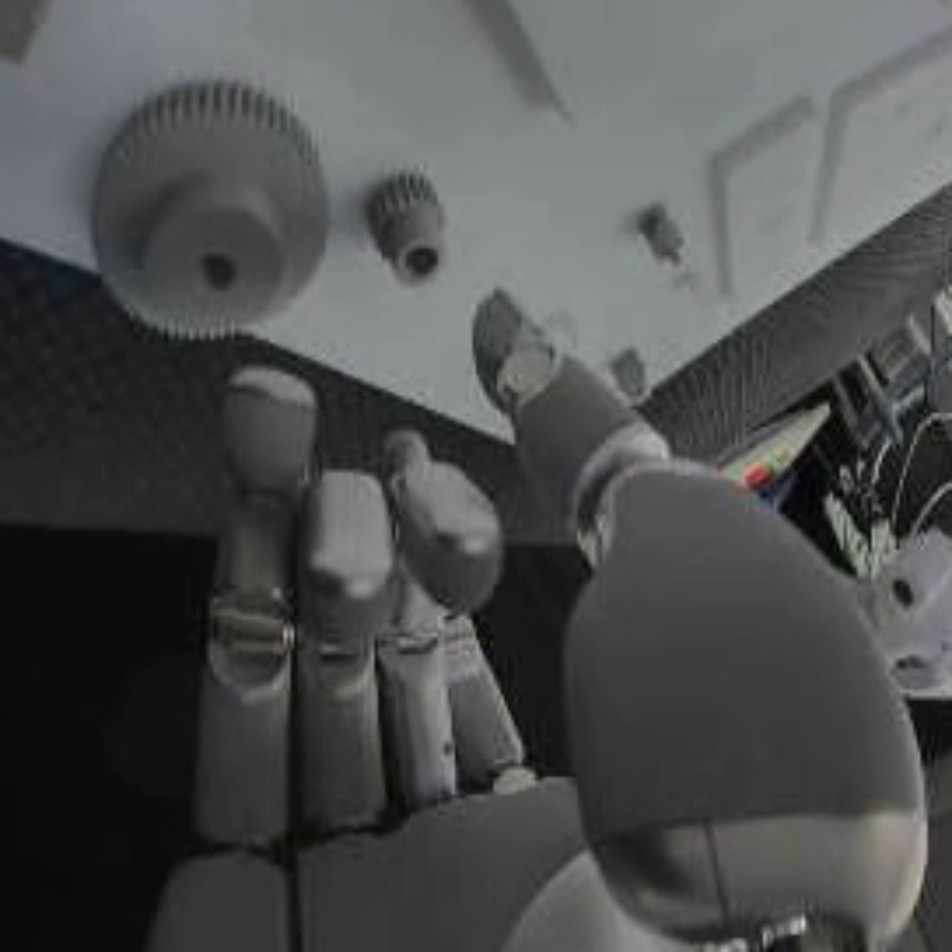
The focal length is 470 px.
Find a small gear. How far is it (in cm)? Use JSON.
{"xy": [407, 215], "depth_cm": 11.4}
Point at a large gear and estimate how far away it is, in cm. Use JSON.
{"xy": [215, 208], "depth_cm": 7.8}
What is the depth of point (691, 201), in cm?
17.9
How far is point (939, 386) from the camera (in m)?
0.955
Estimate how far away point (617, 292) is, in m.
0.217
